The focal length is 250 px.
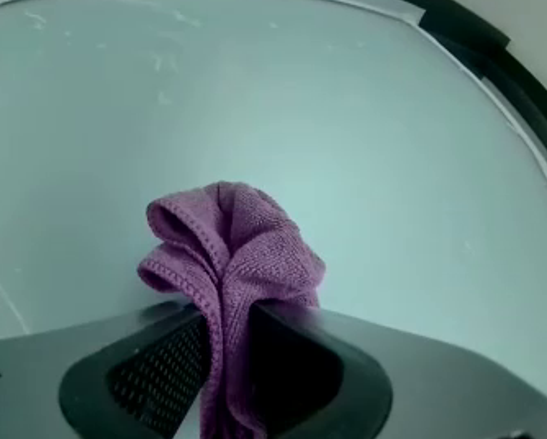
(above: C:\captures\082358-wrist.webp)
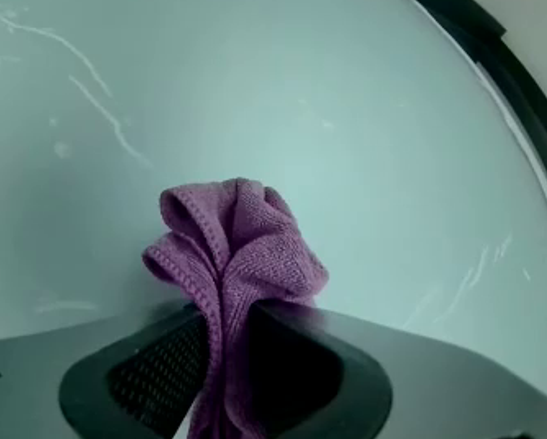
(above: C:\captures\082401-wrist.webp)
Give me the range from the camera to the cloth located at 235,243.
About 110 mm from the camera.
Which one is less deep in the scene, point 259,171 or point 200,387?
That's point 200,387.
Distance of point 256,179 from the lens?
About 155 mm from the camera.
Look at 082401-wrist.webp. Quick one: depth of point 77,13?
About 142 mm.
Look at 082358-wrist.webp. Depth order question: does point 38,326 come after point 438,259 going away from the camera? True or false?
false
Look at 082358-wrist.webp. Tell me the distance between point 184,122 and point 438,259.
It comes to 222 mm.
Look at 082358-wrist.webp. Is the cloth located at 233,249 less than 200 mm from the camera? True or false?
true
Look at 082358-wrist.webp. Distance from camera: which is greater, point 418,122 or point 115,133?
The farther one is point 418,122.
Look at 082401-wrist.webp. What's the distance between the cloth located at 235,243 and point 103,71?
They're about 165 mm apart.
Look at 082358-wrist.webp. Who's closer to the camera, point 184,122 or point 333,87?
The closer one is point 184,122.
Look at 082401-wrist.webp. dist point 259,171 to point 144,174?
72 mm or so.
